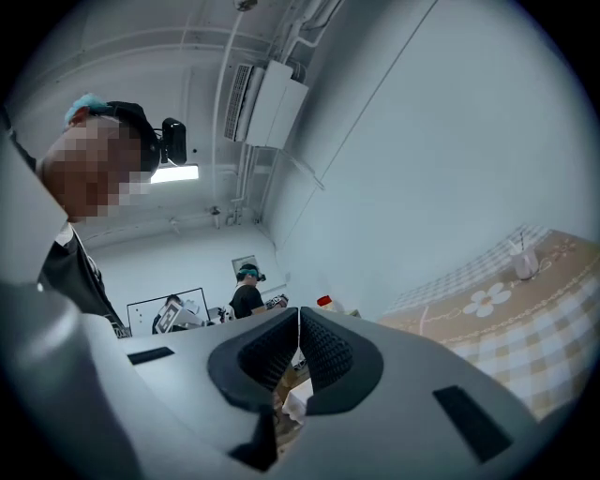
The spot at pixel <307, 115> has a depth from the camera of 1.25 meters.
As far as I can tell, the spot at pixel <409, 183> is 0.76 meters from the camera.
The z-distance from the camera to the spot at pixel <293, 254> is 2.01 meters.
